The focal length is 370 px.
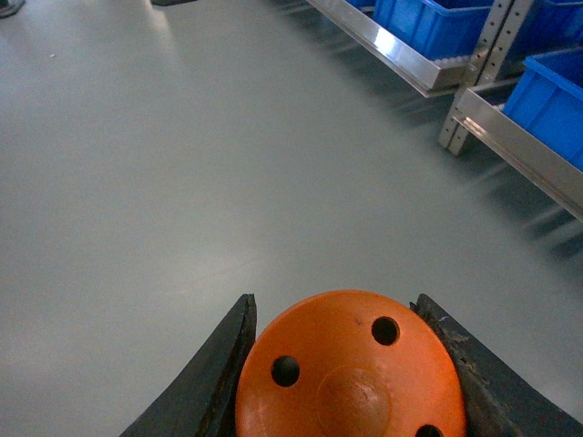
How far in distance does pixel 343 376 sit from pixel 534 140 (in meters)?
1.145

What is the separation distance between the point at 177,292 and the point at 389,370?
1127mm

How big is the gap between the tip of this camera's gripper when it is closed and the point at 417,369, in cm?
3.3

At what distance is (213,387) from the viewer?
6.3 cm

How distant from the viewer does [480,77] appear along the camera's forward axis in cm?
120.8

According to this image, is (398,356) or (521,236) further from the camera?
(521,236)

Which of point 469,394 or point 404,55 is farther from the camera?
point 404,55

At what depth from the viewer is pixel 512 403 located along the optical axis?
0.064 meters

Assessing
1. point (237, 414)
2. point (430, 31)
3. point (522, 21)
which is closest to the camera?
point (237, 414)

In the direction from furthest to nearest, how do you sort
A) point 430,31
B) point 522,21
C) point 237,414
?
point 430,31 → point 522,21 → point 237,414

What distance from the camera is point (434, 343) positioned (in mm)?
82

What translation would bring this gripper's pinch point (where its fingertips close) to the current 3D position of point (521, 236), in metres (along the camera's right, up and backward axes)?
(0.771, -0.013, -1.153)

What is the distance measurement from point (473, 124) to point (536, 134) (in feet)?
0.623

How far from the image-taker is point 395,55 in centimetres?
131.6

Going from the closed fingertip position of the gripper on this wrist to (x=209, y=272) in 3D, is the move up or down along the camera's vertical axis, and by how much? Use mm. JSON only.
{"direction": "down", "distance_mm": 126}

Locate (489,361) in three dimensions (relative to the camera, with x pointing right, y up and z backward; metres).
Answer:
(0.038, -0.027, -0.071)

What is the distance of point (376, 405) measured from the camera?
6.9cm

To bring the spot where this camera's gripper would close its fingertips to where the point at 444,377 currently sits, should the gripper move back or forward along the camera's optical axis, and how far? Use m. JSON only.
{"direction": "back", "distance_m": 0.023}

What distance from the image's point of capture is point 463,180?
4.603 ft

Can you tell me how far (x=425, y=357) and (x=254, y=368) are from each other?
1.39 inches

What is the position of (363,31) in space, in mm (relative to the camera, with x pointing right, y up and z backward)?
(262, 769, -1427)

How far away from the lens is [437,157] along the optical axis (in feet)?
4.851

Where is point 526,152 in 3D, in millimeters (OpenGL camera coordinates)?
(645, 207, -1016)

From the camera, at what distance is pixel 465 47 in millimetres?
1270

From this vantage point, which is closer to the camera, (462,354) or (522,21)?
(462,354)

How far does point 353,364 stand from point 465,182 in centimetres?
148.2
